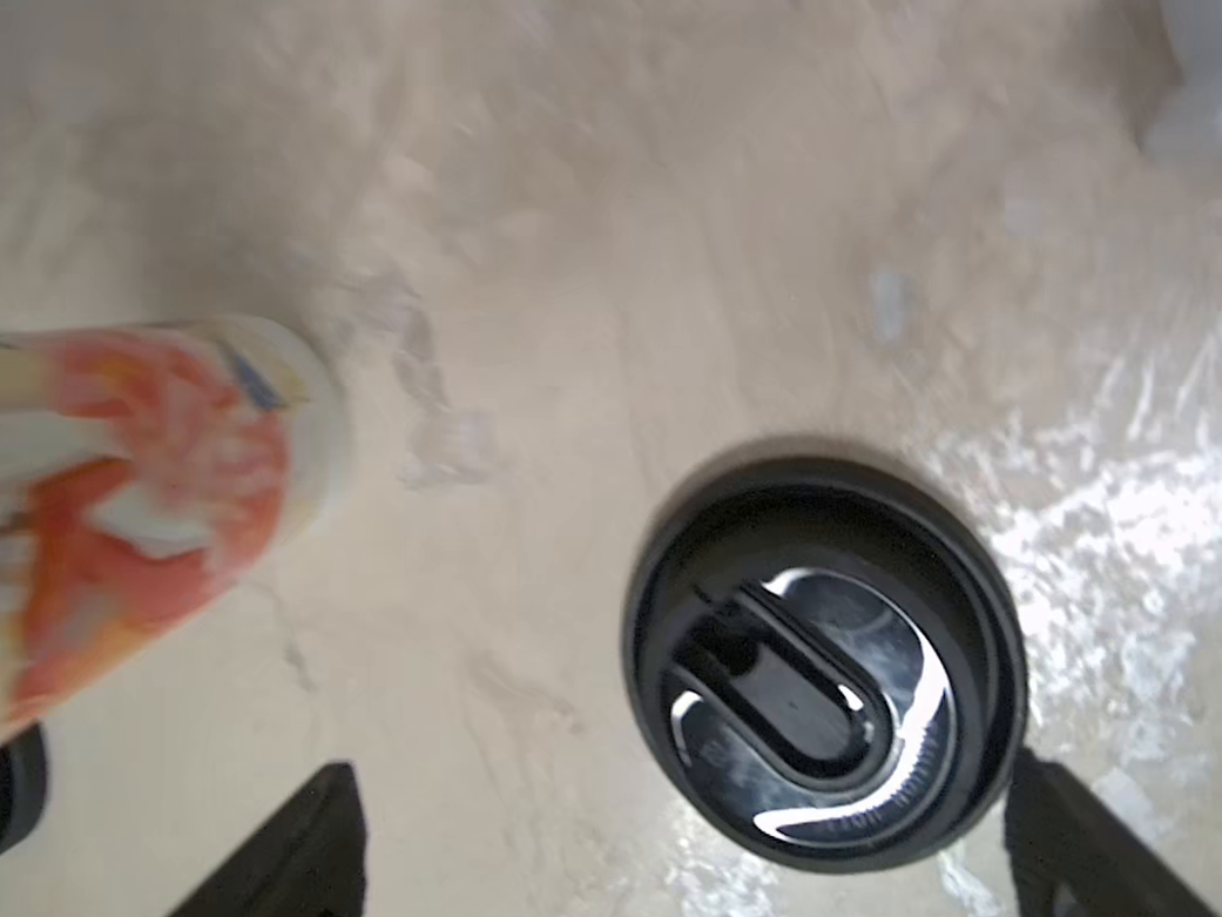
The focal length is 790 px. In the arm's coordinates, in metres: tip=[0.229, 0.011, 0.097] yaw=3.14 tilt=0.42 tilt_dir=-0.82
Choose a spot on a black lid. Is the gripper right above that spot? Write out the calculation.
Black lid: at (825, 653)
Where the gripper would land: (797, 582)
Offset right in the picture ≈ 0.006 m
Offset up in the picture ≈ -0.014 m
Picture right, in the arm's axes = (cos(yaw), sin(yaw)) = (cos(3.14), sin(3.14)) = (-1.000, 0.002)
Picture up, in the arm's axes = (-sin(yaw), cos(yaw)) = (-0.002, -1.000)
Move = offset right × picture right + offset up × picture up = 0.006 × (-1.000, 0.002) + (-0.014) × (-0.002, -1.000) = (-0.006, 0.014) m
Target = tip + move = (0.229, 0.011) + (-0.006, 0.014) = (0.223, 0.025) m
Length of the move = √((-0.006)² + 0.014²) = 0.015 m
Lined up (within 0.02 m)? 0.015 < 0.02, so yes
